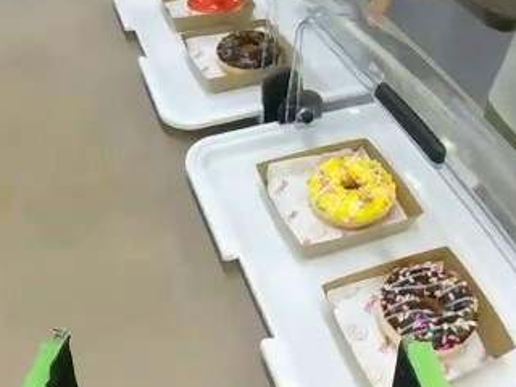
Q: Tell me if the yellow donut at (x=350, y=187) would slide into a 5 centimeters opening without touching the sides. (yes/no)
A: no
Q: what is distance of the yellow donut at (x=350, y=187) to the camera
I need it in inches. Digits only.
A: 25.2
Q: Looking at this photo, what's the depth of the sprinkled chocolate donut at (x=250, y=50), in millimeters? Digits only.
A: 835
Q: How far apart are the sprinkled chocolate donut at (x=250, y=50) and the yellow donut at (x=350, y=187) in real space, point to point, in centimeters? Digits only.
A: 29.5
